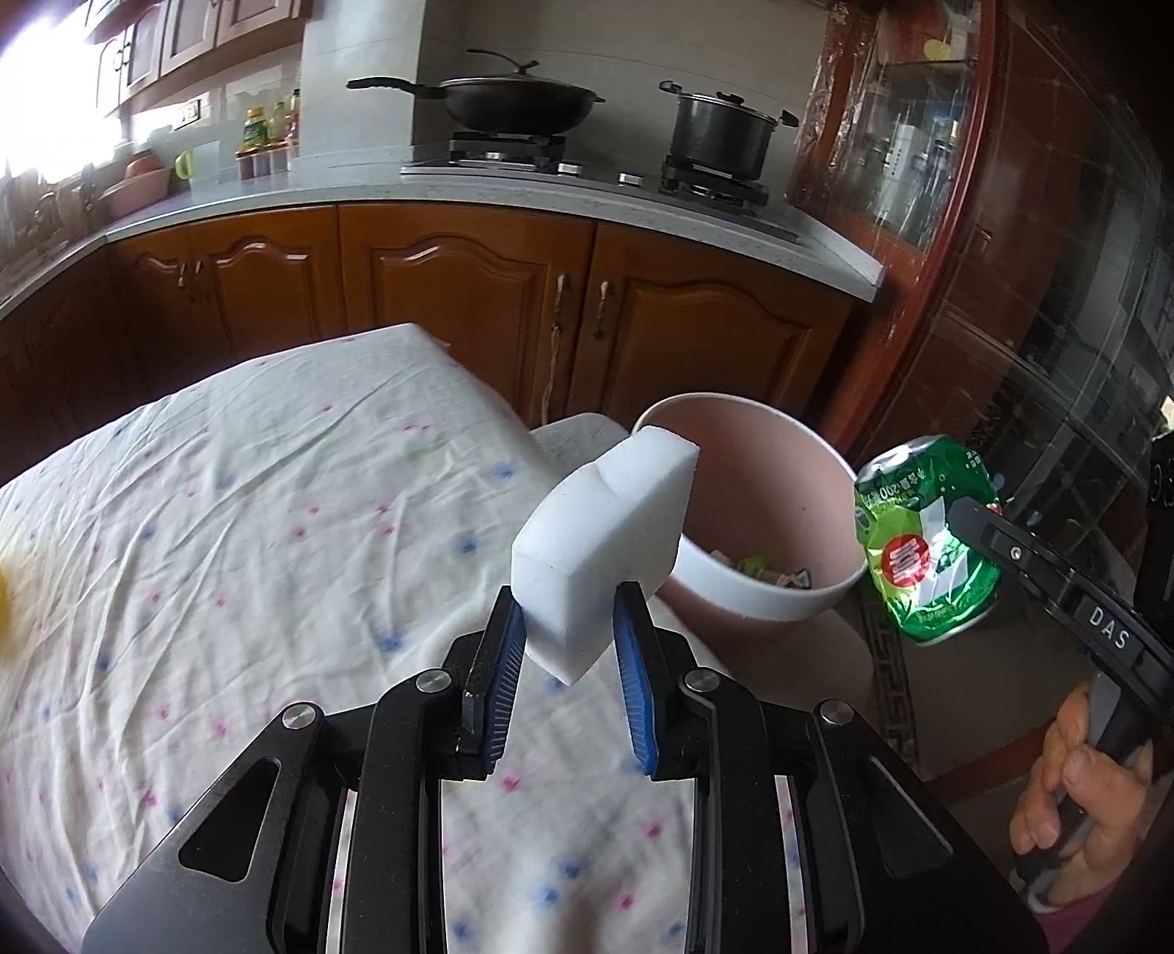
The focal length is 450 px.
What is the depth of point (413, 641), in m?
0.208
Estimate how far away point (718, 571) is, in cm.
24.0
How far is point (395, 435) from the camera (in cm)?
30.7
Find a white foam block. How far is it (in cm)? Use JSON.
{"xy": [609, 525], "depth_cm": 9.7}
